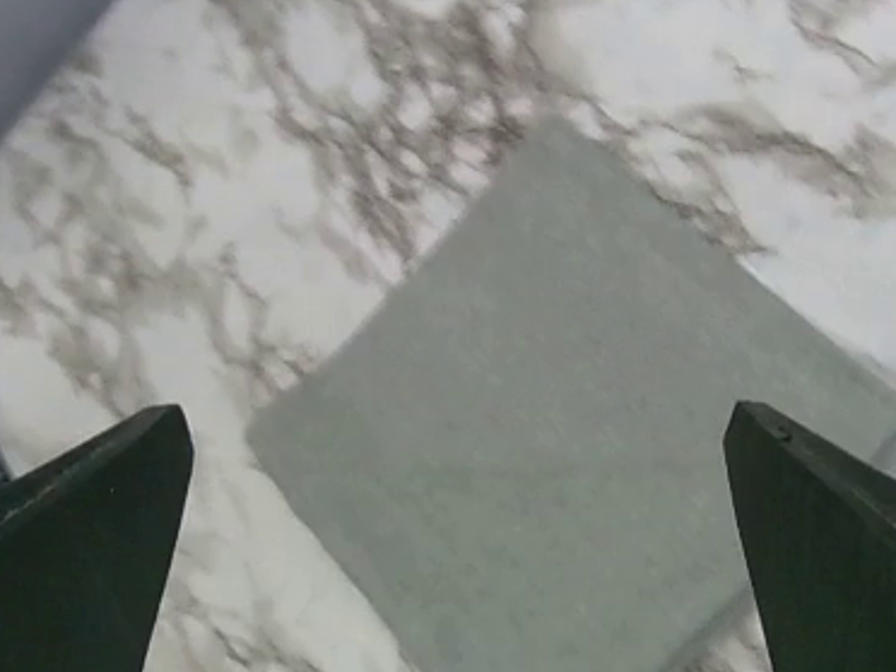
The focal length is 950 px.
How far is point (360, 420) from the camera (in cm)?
52.3
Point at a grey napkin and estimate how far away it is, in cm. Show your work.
Location: (499, 454)
Opposite edges: (383, 617), (742, 271)
Size in pixels = sqrt((742 - 383)**2 + (617 - 271)**2) = 499 px
True size ~ 25.1 cm
Distance from the camera = focal length * true size / size in pixels = 950 * 25.1 / 499 = 47.8 cm
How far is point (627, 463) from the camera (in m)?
0.453
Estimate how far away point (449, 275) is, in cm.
52.3
